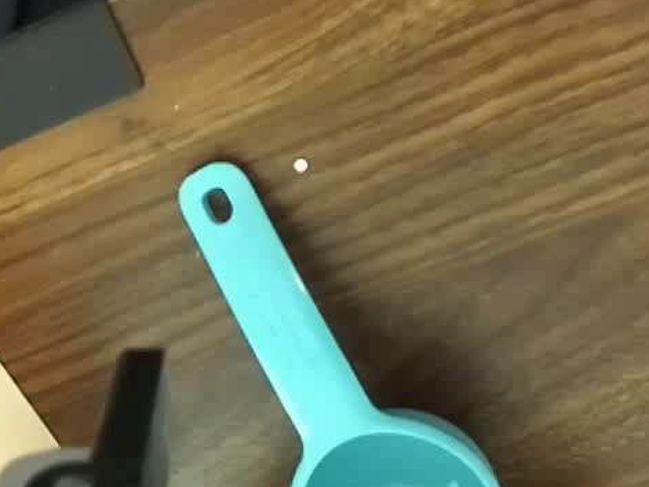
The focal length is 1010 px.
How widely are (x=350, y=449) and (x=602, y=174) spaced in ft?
0.335

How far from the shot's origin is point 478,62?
272 mm

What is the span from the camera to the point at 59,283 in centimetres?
30.6

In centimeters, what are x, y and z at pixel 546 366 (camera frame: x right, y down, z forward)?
(6.5, 3.6, 30.3)

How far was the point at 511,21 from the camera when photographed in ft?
0.876

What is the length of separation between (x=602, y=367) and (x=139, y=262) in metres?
0.140

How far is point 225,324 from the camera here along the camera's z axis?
0.307 metres

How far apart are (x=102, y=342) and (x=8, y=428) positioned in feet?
0.125

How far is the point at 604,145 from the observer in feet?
0.911

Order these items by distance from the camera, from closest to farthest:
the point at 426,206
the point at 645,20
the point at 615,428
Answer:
1. the point at 645,20
2. the point at 426,206
3. the point at 615,428

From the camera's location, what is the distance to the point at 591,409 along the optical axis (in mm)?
307

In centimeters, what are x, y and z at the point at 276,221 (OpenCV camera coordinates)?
(-1.4, -0.6, 29.4)

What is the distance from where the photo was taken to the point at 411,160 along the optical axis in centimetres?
28.3

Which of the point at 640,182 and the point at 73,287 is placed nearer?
the point at 640,182

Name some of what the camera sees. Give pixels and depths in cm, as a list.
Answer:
- blue ladle (339, 421): 27.9 cm
- table (605, 164): 28.0 cm

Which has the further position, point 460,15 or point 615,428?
point 615,428

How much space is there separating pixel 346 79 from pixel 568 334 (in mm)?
99

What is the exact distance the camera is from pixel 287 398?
0.283m
